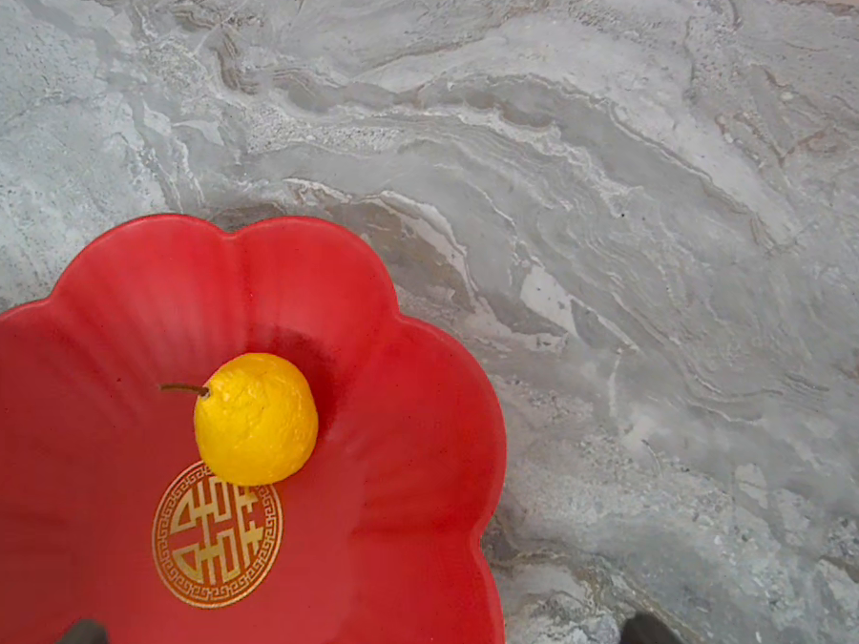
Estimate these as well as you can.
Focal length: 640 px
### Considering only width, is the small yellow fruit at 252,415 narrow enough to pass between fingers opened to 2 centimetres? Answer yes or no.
No.

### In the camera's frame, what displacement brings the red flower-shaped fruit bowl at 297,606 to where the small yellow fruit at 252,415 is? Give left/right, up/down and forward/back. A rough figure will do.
Left 2 centimetres, up 8 centimetres, back 1 centimetre.

